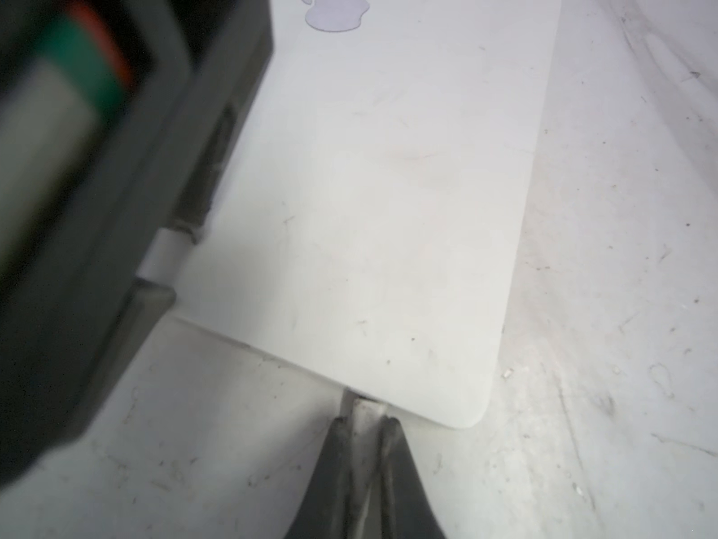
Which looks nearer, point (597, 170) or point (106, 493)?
point (106, 493)

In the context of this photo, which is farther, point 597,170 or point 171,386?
point 597,170

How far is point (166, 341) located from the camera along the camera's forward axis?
0.105 metres

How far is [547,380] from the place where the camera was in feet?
0.320

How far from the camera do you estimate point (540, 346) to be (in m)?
0.101

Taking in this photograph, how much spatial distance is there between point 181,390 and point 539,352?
11.9cm

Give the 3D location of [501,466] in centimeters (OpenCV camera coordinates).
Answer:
(4.3, 5.6, 9.0)

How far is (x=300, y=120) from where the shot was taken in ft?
0.423

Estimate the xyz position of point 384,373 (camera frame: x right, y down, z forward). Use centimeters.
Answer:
(0.8, 3.2, 9.9)

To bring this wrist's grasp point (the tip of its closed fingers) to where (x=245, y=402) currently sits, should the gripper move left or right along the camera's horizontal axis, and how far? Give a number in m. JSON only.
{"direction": "left", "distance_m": 0.040}

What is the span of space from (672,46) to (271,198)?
21.1 centimetres

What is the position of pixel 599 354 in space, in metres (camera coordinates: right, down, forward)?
(0.082, 0.027, 0.100)

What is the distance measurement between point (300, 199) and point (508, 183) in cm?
8.3

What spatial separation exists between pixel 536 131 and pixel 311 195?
0.102 metres

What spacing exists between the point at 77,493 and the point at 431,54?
0.668ft

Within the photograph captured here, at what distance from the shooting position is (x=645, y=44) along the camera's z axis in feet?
0.484

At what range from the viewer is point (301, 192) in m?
0.117

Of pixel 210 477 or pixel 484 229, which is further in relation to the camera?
pixel 484 229

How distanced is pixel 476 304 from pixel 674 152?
0.115 metres

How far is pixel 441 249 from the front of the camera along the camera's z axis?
109 mm

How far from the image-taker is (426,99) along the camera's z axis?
13.2 centimetres

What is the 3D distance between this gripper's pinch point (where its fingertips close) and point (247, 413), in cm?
3.9

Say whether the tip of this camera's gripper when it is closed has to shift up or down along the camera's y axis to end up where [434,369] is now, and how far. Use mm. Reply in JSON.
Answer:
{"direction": "up", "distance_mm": 19}

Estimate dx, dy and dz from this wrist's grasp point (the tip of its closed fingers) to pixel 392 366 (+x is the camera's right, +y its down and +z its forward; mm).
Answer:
(7, -20, 4)

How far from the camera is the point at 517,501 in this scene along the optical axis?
87 millimetres
